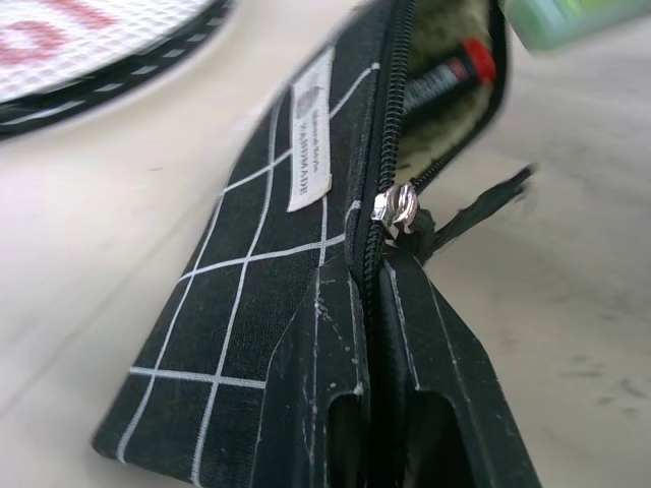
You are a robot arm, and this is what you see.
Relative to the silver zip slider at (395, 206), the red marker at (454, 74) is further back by 7.5 centimetres.
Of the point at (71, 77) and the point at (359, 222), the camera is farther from the point at (71, 77).
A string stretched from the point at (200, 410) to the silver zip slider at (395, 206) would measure 8.8 centimetres.
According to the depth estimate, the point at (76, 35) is 30.8 centimetres from the camera.
